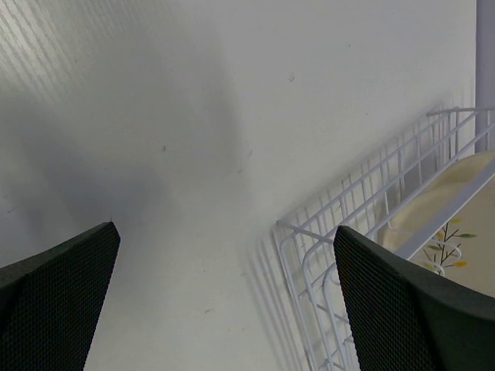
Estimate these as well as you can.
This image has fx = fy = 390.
the rack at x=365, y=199 separation from fingertips: 0.27 metres.
